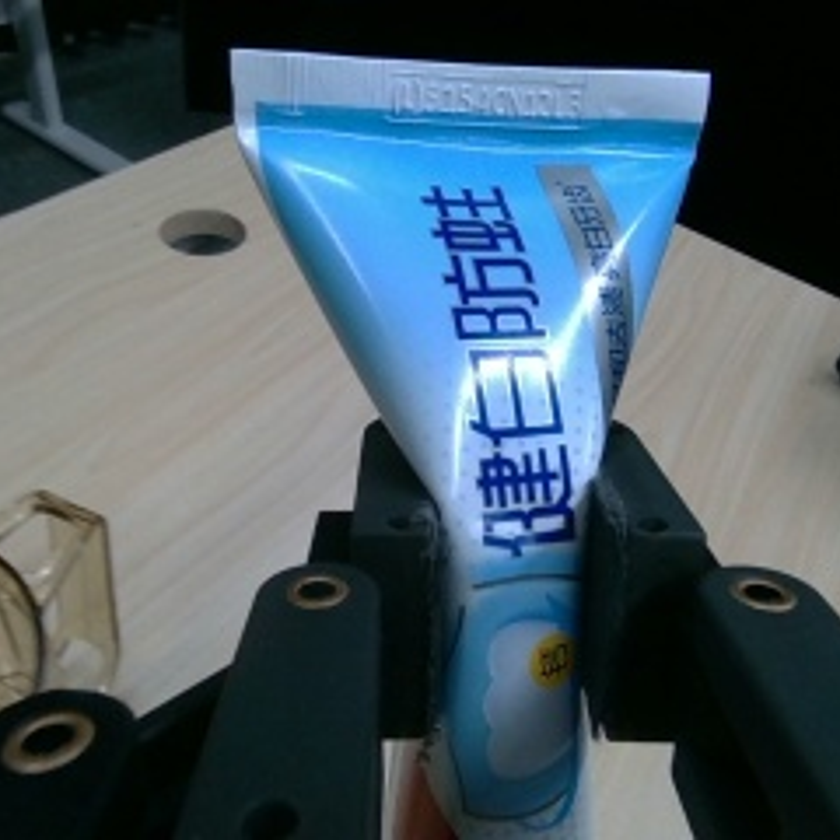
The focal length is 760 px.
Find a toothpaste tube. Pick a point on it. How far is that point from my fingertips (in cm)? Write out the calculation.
Where the fingertips would meet: pixel (496, 463), depth ≈ 11.2 cm
Toothpaste tube: pixel (470, 183), depth ≈ 9.2 cm
Ahead = object depth - fingertip depth = 9.2 - 11.2 = -2.0 cm
Right of the fingertips ≈ -0.5 cm
Down from the fingertips ≈ -3.5 cm
Total distance = √(ahead² + right² + down²) = √((-2.0)² + (-0.5)² + (-3.5)²) = 4.1 cm
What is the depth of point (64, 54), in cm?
204.7
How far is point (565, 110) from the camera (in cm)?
9.5
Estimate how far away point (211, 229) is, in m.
0.46
